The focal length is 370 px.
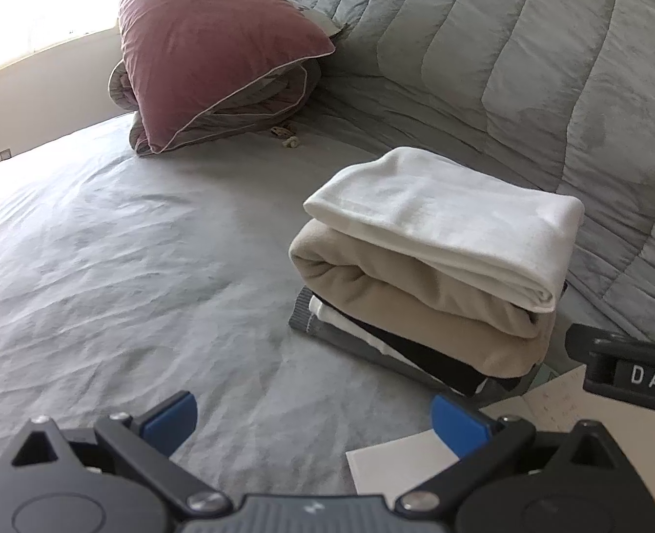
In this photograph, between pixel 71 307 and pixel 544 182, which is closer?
pixel 71 307

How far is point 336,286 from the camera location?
0.855 feet

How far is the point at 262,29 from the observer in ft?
1.76

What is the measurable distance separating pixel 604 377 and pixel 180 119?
0.73 m

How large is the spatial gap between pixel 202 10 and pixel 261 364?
651 millimetres

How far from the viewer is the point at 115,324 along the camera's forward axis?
34.1 centimetres

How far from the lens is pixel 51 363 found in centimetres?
29.2

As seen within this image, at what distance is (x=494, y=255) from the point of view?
17.2 centimetres

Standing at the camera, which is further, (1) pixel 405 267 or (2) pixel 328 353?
(2) pixel 328 353

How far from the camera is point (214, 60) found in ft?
1.83

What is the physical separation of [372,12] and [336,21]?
15.4cm

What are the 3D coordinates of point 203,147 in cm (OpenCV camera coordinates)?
(-26.9, -26.8, 74.9)

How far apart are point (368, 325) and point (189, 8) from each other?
687 millimetres

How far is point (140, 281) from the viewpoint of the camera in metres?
0.40

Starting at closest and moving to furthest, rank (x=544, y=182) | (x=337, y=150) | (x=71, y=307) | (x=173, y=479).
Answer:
(x=173, y=479)
(x=71, y=307)
(x=544, y=182)
(x=337, y=150)

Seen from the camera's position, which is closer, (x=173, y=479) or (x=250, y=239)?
(x=173, y=479)

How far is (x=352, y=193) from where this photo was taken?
241 millimetres

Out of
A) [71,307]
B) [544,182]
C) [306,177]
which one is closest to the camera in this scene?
[71,307]

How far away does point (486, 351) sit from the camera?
20.6cm

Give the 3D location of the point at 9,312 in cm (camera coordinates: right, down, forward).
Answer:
(-42.1, 4.6, 34.5)

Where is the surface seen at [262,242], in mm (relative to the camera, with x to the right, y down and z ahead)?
(-81, -31, 452)

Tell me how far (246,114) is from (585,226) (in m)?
0.72

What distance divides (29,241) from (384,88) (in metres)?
0.72
